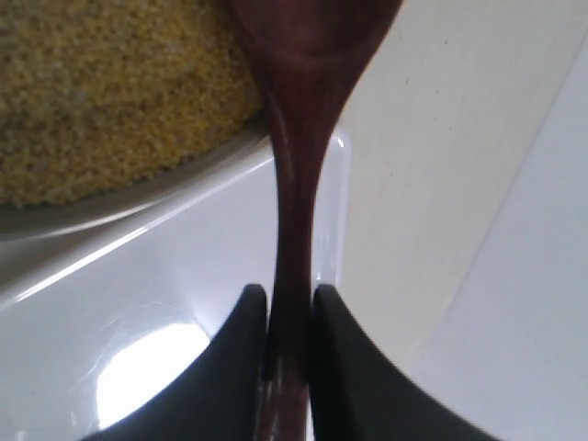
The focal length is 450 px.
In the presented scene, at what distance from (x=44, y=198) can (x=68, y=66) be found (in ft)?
0.09

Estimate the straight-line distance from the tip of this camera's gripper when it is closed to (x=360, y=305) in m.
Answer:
0.34

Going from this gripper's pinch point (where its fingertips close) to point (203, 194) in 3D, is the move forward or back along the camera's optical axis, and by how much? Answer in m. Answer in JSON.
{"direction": "forward", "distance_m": 0.089}

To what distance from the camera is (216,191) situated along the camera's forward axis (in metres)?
0.21

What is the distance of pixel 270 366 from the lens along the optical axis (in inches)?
4.12

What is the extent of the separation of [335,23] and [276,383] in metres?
0.08

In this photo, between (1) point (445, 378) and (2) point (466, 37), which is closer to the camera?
(2) point (466, 37)

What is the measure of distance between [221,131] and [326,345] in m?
0.05

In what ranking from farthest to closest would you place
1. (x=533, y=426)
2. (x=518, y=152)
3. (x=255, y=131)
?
(x=533, y=426)
(x=518, y=152)
(x=255, y=131)

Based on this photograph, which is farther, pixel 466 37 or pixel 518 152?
pixel 518 152

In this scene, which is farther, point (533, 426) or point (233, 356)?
point (533, 426)

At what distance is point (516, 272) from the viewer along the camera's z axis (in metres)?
0.57

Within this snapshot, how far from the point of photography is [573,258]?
1.632 feet

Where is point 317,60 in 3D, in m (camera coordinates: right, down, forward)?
(0.005, -0.030, 0.097)

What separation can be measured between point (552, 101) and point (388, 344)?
0.35 metres

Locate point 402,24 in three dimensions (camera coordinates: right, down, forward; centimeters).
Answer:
(5.6, -8.9, 23.1)

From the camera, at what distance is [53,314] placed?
19.6 cm

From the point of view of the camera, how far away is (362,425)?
0.204 feet

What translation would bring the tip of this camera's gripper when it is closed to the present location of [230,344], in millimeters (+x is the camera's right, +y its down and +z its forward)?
(-11, -4, -33)

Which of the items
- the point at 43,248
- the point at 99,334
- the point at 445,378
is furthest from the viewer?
the point at 445,378

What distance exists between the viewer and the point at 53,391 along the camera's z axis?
225mm

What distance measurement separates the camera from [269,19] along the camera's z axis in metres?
0.09

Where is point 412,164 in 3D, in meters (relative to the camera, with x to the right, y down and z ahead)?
(0.090, -0.026, 0.335)

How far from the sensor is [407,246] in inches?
17.01

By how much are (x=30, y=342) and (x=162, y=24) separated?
16.8 centimetres

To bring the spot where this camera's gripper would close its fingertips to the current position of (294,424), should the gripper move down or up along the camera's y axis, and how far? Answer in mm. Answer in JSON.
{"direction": "down", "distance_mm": 20}
